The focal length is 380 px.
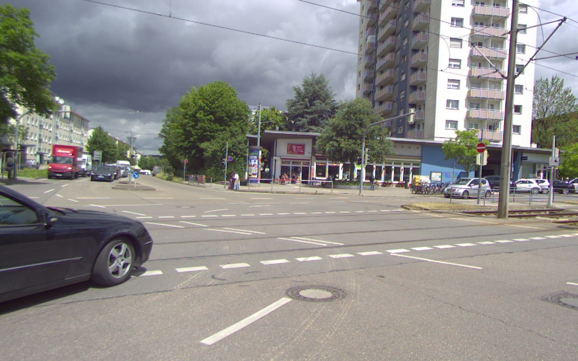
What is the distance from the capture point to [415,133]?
56.2 meters

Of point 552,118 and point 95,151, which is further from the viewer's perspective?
point 95,151

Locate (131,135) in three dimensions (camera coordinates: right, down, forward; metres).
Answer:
(-13.74, -3.77, 33.69)

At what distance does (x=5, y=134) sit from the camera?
3004 centimetres

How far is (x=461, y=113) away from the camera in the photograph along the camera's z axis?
53067mm

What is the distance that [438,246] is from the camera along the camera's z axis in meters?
8.00

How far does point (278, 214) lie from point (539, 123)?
72.0 m

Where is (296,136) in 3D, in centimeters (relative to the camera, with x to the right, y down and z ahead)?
(91, -547, 4944)

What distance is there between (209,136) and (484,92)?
38.6 meters

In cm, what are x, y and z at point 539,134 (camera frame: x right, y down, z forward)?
(4452, -795, 6695)

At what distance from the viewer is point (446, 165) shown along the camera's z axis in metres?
49.6

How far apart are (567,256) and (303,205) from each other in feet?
33.5

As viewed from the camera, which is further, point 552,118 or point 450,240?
point 552,118

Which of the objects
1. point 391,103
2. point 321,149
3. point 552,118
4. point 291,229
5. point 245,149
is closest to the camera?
point 291,229

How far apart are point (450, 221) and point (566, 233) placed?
3131 millimetres

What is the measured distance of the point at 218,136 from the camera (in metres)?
51.5

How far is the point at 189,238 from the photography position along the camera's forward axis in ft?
27.8

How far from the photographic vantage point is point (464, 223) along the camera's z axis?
12.0 metres

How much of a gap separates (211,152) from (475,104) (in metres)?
37.8

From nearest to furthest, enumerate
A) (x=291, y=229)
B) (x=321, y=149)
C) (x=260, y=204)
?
(x=291, y=229) → (x=260, y=204) → (x=321, y=149)

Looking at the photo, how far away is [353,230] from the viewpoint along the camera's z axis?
993 centimetres

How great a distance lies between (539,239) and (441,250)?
359 cm
